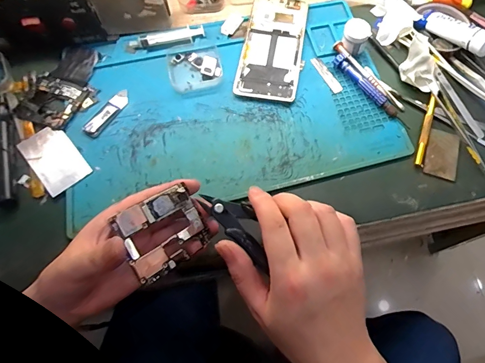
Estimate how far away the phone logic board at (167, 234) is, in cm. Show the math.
Edges: (127, 259), (203, 221)
Real size across the line of sight ≈ 6.8 cm
Size in pixels = √((203 - 127)² + (259 - 221)²) = 85 px
Focal length ≈ 360 px
Distance = focal length × real size / size in pixels = 360 × 6.8 / 85 = 28.8 cm
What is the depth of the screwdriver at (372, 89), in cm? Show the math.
Edges: (334, 58), (403, 122)
Real size across the line of sight ≈ 11.5 cm
Size in pixels = √((403 - 334)² + (122 - 58)²) = 94 px
Distance = focal length × real size / size in pixels = 360 × 11.5 / 94 = 44.0 cm
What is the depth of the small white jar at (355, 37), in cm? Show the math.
Edges: (365, 20), (347, 51)
Real size across the line of sight ≈ 4.5 cm
Size in pixels = √((365 - 347)² + (51 - 20)²) = 36 px
Distance = focal length × real size / size in pixels = 360 × 4.5 / 36 = 45.0 cm
